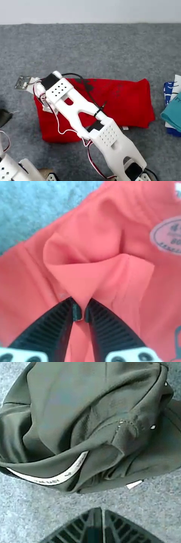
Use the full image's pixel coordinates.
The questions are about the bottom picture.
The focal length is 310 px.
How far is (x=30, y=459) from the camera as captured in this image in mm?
262

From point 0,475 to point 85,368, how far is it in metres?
0.17

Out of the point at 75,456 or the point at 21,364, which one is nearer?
the point at 75,456

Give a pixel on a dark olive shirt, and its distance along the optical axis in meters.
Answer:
(87, 416), 0.203 meters

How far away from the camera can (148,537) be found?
10.8 centimetres

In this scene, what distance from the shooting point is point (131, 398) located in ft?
0.61

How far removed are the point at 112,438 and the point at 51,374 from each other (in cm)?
7.4

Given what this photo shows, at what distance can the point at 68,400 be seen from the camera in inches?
8.10

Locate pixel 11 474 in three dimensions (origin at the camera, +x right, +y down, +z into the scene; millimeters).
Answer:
(-64, 18, 257)

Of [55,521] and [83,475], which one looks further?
[55,521]

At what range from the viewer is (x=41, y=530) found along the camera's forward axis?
282mm

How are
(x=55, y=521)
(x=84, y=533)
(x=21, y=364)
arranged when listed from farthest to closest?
(x=21, y=364) → (x=55, y=521) → (x=84, y=533)

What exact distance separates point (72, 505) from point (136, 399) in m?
0.13

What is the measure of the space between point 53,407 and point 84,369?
3.3 centimetres

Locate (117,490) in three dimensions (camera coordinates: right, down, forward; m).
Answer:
(0.023, 0.032, 0.257)

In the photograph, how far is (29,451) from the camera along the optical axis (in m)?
0.26

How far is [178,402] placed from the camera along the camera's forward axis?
23.5cm

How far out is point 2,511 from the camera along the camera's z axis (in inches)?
12.11
